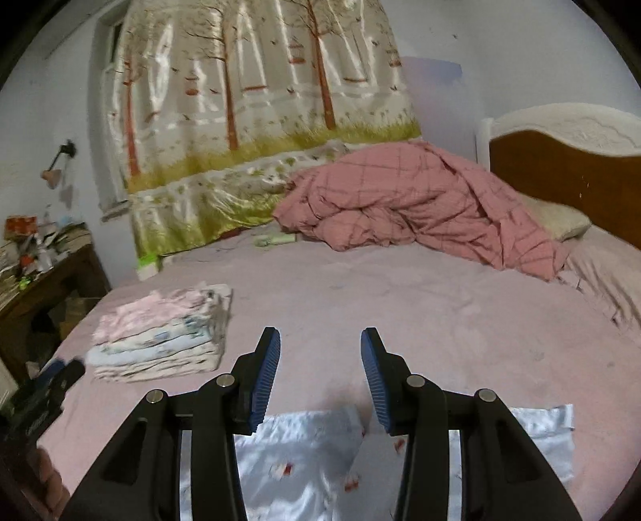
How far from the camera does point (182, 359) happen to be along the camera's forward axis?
0.382 m

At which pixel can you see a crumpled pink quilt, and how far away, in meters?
(408,200), 0.707 meters

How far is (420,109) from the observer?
3.098 ft

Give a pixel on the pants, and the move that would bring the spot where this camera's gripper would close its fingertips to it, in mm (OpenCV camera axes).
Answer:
(304, 461), offset (-21, 196, 110)

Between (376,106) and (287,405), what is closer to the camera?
(287,405)

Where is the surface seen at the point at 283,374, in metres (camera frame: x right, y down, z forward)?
(-0.062, 0.169, 0.383)

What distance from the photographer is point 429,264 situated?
62.4 cm

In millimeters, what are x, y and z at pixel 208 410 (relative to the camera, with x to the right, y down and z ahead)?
(-34, 43, 62)

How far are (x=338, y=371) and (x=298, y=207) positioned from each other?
0.575 meters

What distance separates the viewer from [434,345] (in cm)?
37.9

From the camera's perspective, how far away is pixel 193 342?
390 mm

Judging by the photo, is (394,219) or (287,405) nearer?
(287,405)

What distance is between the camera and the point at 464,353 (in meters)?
0.344

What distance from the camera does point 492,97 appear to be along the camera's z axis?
83.7cm

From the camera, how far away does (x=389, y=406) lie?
65 mm

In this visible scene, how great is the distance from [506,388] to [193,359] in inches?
20.46

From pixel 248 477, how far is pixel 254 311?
1.259ft

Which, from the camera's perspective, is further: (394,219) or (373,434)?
(394,219)

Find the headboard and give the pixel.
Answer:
(561, 160)

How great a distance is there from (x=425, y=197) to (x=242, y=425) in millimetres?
762
